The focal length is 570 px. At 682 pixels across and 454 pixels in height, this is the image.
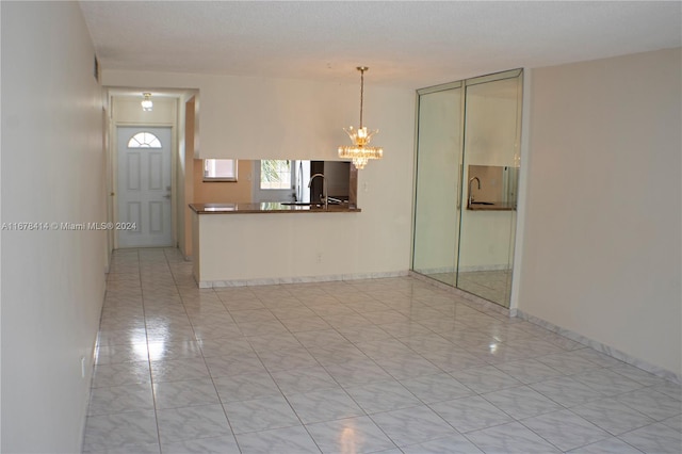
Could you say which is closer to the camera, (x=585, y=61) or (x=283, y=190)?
(x=585, y=61)

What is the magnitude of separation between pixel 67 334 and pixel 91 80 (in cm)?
250

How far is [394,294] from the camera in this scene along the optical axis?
6.68 m

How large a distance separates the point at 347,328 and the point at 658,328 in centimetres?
252

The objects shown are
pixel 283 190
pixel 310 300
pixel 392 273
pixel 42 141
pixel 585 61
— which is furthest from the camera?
pixel 283 190

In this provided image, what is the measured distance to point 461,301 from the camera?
21.2ft

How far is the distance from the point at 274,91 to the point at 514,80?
108 inches

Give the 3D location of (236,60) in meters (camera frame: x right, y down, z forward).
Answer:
(-1.01, -1.60, 5.53)

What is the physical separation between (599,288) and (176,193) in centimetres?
674

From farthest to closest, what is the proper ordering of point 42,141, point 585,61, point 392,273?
point 392,273, point 585,61, point 42,141

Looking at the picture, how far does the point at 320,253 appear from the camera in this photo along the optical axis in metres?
7.23

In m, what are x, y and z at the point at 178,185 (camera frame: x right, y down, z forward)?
(-2.60, -0.66, 9.19)

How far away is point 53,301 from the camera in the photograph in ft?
7.21

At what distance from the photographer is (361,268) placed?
24.6 feet

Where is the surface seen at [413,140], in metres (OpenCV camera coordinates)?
(0.96, -1.14, 7.54)

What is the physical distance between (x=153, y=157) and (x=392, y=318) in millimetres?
5459

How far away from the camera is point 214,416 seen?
11.2 ft

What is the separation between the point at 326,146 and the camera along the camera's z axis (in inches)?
281

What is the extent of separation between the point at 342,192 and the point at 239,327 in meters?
4.36

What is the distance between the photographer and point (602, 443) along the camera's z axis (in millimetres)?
3236

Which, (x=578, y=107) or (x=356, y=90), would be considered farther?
(x=356, y=90)

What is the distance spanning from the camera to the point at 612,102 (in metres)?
4.68

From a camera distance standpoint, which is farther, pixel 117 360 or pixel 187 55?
pixel 187 55
